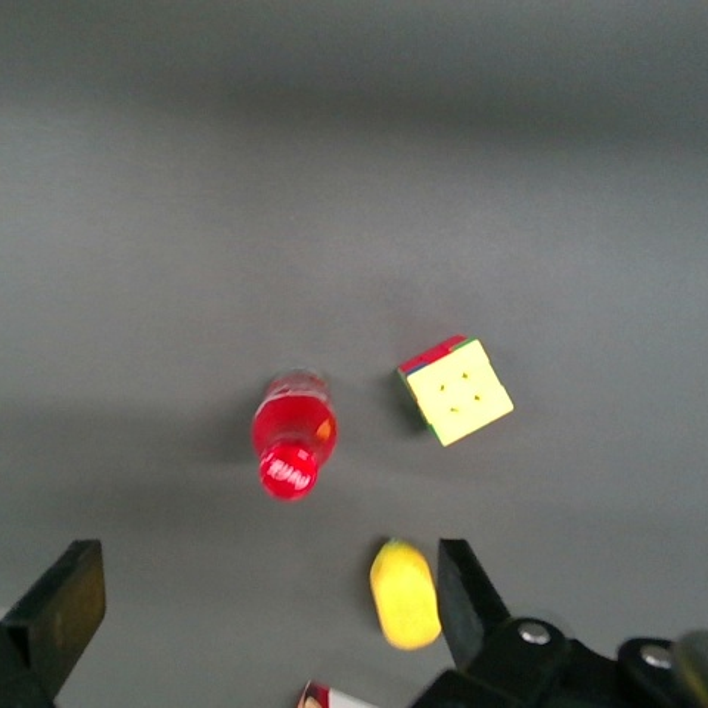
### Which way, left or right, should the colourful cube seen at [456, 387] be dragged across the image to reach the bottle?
left

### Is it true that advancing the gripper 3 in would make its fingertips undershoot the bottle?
Yes.

